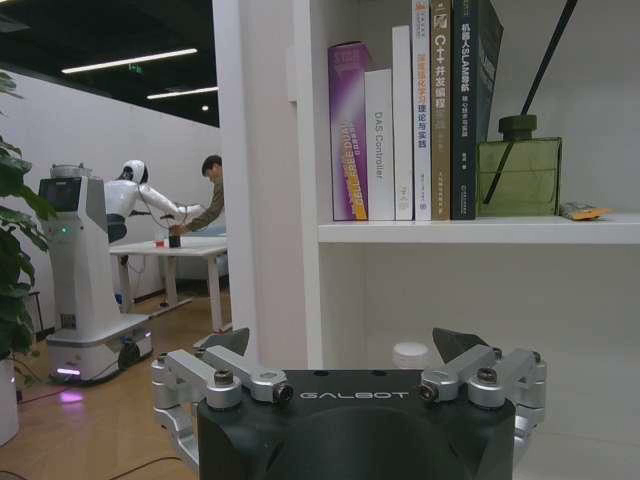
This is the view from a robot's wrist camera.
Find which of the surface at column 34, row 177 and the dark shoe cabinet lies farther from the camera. not in frame
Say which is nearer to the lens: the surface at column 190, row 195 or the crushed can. no crushed can in view
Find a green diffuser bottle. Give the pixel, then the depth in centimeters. column 518, row 174, 46 centimetres
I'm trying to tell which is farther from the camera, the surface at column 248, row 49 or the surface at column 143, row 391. the surface at column 143, row 391
